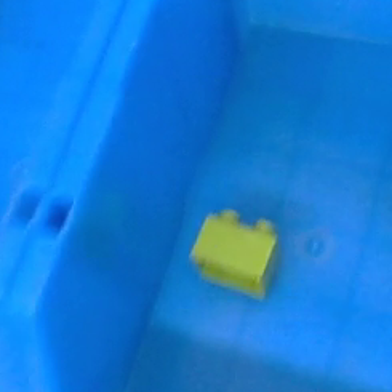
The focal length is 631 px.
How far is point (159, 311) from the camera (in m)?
0.29
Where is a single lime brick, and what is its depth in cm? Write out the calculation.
Location: (235, 253)
Endpoints: (197, 238), (272, 263)
Size in pixels = sqrt((272 - 197)^2 + (263 - 238)^2) = 79 px
Real size: about 3.4 cm
Distance = focal length * real size / size in pixels = 631 * 3.4 / 79 = 27.2 cm
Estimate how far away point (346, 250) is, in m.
0.28
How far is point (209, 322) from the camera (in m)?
0.29
